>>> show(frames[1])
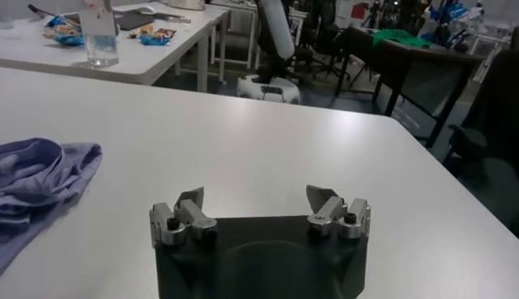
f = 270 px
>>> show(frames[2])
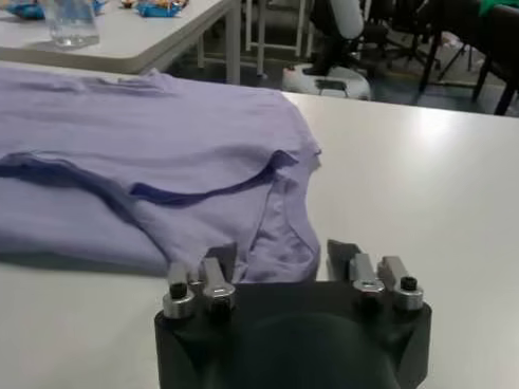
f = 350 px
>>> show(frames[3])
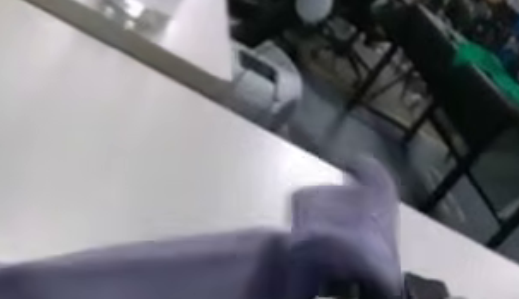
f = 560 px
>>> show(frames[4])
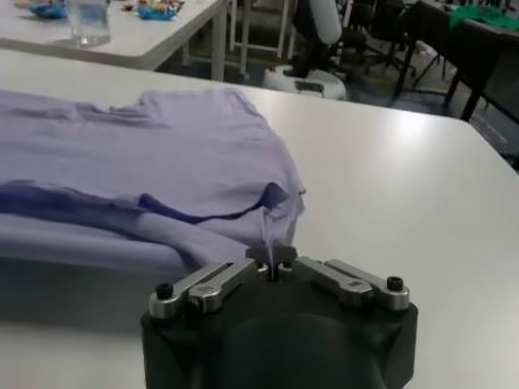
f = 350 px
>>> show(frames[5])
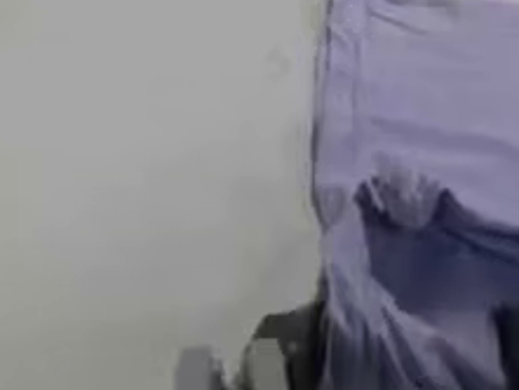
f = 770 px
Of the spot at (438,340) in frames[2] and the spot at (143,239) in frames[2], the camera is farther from the spot at (143,239) in frames[2].
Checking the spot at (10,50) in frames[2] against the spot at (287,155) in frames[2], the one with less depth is the spot at (287,155) in frames[2].
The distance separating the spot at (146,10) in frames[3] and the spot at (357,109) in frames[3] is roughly 284.0 cm.
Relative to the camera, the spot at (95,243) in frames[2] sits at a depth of 24.5 cm.
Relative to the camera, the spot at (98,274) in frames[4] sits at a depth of 29.0 cm.
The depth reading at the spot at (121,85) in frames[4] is 60.1 cm.
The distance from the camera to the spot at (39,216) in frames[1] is 27.9 cm.
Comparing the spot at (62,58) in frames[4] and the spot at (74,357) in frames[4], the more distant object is the spot at (62,58) in frames[4].
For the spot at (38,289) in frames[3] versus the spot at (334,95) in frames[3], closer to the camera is the spot at (38,289) in frames[3].
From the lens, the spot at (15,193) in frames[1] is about 26.9 cm away.
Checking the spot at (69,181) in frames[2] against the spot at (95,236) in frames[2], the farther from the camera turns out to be the spot at (69,181) in frames[2].
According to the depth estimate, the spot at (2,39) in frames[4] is 68.3 cm from the camera.
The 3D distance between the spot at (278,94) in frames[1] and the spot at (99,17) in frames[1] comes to 176.0 cm.
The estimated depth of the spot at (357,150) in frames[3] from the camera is 286.6 cm.
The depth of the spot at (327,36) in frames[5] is 38.3 cm.
